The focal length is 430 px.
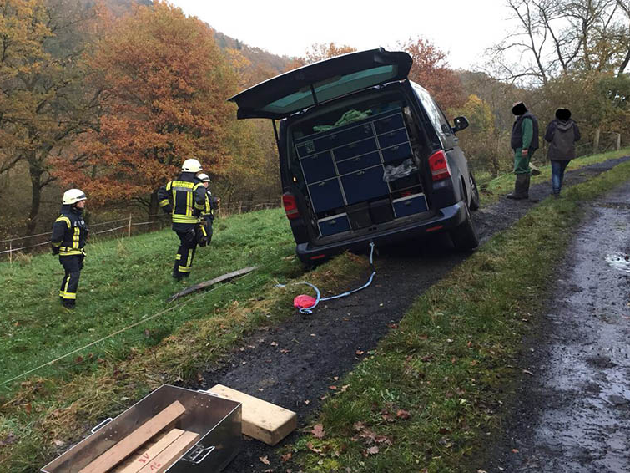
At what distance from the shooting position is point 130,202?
2362cm

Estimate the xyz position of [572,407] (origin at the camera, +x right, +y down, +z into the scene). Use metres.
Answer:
(1.62, 1.08, 2.74)

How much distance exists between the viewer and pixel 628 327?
3.71 metres

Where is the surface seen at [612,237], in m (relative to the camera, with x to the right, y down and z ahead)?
(4.34, 0.02, 6.37)

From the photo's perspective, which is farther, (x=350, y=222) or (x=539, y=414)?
(x=350, y=222)

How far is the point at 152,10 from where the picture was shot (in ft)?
79.0

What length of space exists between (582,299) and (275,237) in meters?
6.67

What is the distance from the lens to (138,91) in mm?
20747

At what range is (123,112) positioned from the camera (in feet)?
69.5

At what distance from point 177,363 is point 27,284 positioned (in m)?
8.02

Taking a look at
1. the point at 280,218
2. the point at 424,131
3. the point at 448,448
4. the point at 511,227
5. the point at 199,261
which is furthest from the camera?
the point at 280,218

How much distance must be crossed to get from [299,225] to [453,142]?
9.14 ft

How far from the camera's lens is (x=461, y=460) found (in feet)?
7.57

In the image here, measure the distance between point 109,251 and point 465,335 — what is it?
451 inches

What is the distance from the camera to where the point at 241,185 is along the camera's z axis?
27485mm

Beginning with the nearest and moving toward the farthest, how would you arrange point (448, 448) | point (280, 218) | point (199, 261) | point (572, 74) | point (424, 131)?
point (448, 448) → point (424, 131) → point (199, 261) → point (280, 218) → point (572, 74)

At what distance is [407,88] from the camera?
536 cm

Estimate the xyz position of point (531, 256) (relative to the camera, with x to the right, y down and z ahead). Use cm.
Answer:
(276, 25, 552)

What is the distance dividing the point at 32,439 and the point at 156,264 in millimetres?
7164

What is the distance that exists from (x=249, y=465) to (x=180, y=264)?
18.3 feet

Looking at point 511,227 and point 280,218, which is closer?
point 511,227

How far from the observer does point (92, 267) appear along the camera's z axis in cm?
1023

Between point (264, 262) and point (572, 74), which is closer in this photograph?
point (264, 262)
